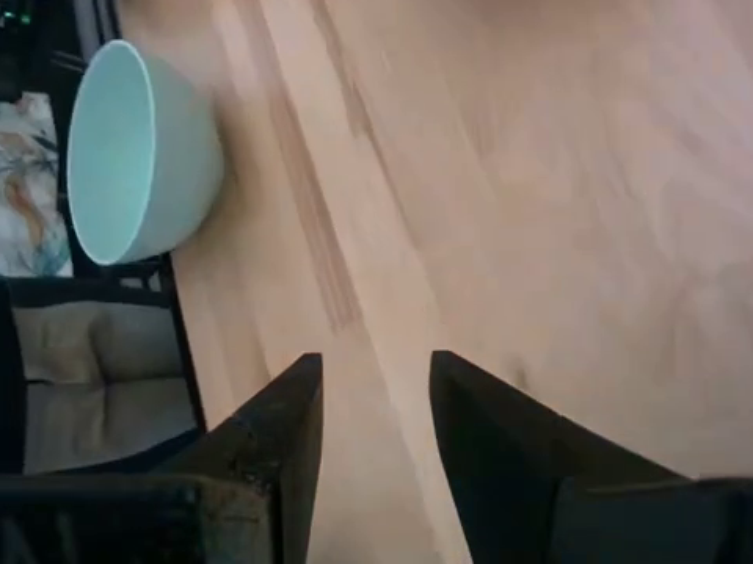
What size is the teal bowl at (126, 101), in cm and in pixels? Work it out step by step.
Actual size ≈ 12.7 cm
Edges: (145, 55), (145, 257)
Apparent size = 257 − 55 = 202 px
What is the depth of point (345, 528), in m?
0.30
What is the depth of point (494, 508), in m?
0.07
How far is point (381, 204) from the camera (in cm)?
27.4
